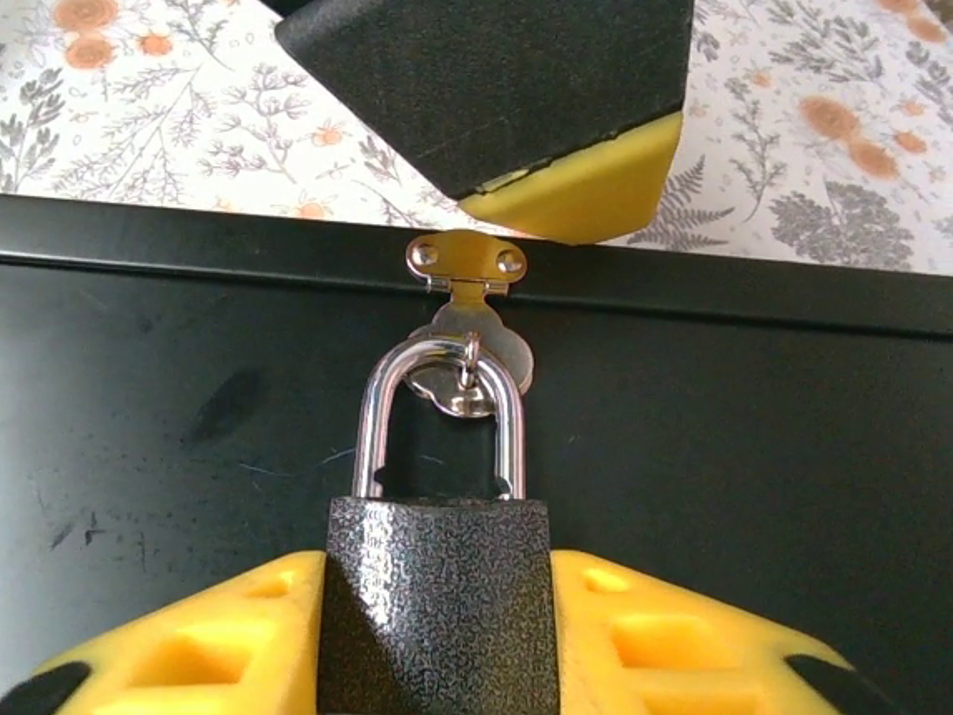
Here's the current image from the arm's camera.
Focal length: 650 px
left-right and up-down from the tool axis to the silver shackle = left by 3 millimeters, up by 23 millimeters
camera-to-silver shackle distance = 110 millimeters
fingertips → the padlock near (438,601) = 9 millimeters
